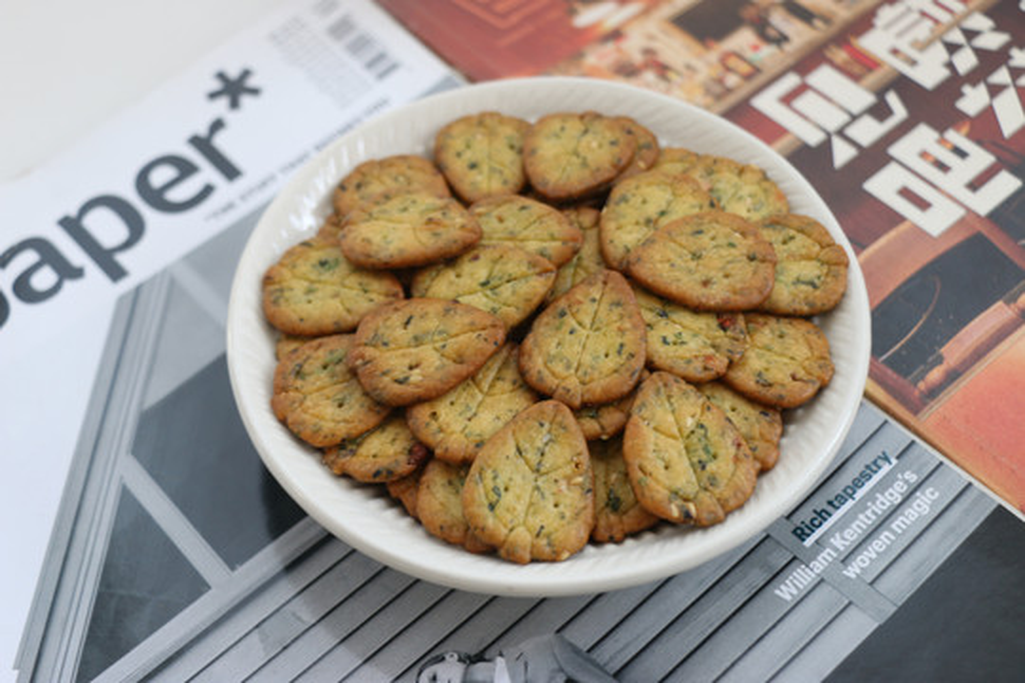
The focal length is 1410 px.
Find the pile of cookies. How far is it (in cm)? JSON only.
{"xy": [555, 329], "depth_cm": 48.3}
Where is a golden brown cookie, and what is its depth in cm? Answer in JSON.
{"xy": [532, 486], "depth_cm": 45.8}
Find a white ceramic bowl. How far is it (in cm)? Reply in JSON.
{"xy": [388, 516], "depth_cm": 47.3}
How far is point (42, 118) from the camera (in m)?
0.66
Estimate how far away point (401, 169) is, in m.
0.54
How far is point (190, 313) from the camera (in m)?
0.59
